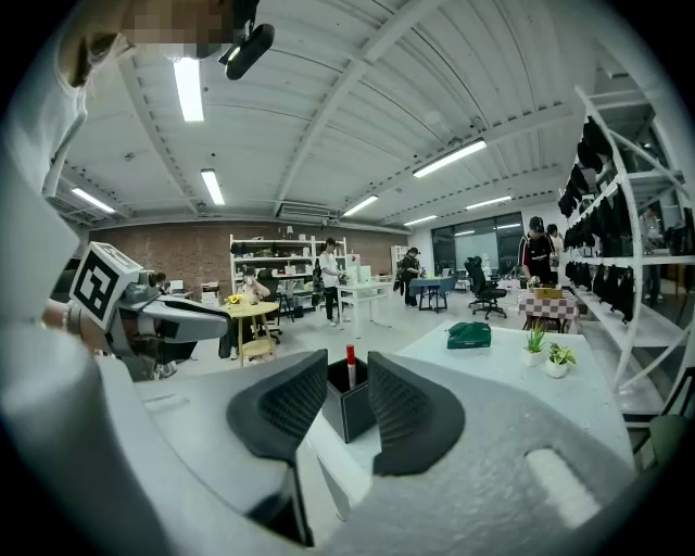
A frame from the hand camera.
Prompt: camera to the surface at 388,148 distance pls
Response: 2090 mm

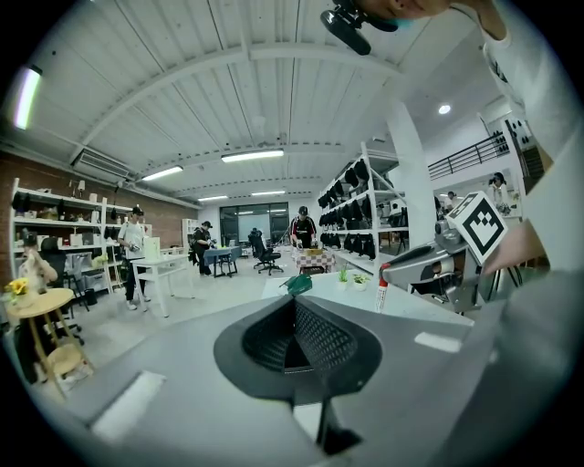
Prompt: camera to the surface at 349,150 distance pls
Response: 2642 mm

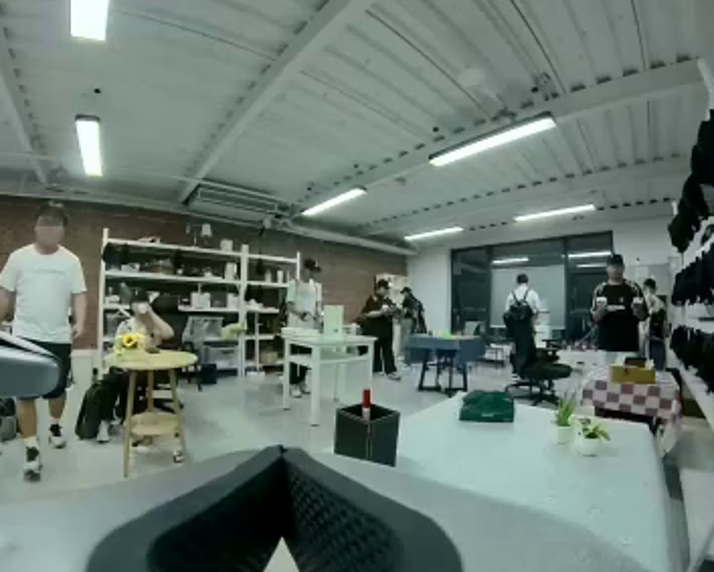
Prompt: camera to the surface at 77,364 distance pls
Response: 2633 mm

